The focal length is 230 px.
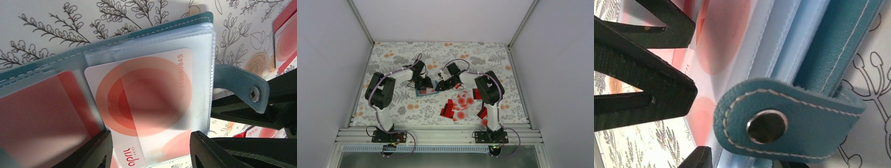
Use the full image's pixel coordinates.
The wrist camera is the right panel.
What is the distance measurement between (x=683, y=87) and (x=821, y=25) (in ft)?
0.17

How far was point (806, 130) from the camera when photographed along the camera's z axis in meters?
0.07

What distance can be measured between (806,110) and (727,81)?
41 mm

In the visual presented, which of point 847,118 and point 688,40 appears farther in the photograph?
point 688,40

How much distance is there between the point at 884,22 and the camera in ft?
0.23

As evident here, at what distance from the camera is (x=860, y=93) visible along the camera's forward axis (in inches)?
3.03

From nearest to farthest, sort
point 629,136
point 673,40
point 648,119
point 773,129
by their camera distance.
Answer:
point 773,129 < point 648,119 < point 673,40 < point 629,136

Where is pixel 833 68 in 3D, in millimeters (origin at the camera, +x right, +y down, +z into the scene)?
(30, -5, 75)

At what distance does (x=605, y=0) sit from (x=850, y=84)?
0.913ft

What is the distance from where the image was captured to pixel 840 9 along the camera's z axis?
72 millimetres

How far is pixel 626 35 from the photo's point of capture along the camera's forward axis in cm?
12.4

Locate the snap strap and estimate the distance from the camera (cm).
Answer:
[781, 123], 6.1 cm

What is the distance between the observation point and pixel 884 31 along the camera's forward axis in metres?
0.07

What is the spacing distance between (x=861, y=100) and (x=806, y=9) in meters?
0.04

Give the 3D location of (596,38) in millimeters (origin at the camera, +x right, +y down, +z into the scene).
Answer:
(-40, -13, 61)

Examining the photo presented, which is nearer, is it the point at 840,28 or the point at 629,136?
the point at 840,28

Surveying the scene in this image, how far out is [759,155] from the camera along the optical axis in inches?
2.59

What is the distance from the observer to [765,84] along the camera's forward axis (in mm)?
55
